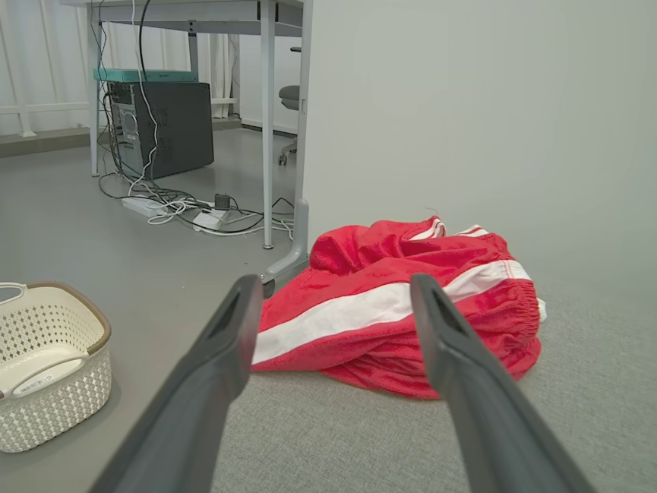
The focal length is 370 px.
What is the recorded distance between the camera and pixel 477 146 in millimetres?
769

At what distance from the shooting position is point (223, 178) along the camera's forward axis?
6.416 ft

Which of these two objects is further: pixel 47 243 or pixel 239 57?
pixel 239 57

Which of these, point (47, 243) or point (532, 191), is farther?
point (47, 243)

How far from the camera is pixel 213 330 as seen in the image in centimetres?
8.6

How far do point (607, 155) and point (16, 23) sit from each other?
266.0 cm

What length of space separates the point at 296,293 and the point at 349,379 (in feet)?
0.347

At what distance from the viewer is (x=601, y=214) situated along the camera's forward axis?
0.683 meters

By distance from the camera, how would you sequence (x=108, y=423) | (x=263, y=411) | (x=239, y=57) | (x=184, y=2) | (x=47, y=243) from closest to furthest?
(x=263, y=411) < (x=108, y=423) < (x=184, y=2) < (x=47, y=243) < (x=239, y=57)

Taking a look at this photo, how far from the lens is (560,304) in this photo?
399mm

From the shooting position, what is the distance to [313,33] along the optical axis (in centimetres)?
88.1

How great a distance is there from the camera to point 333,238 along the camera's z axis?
1.414 feet

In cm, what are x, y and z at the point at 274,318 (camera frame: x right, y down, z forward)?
(-4.6, 6.3, 32.5)

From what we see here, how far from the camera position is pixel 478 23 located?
70.1cm

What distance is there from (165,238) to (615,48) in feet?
4.356

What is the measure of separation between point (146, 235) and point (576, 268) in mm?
1310

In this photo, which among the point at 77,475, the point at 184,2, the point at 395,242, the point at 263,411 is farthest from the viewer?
the point at 184,2

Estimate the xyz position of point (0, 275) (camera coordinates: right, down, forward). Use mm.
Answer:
(-917, 81, 1047)

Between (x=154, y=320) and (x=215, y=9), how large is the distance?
0.901m

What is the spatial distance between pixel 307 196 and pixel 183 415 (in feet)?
3.247

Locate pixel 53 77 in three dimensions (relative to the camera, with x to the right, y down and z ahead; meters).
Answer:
(-1.563, -0.962, 2.157)

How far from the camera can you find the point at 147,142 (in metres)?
1.667

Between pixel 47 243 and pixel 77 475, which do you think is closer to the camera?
pixel 77 475
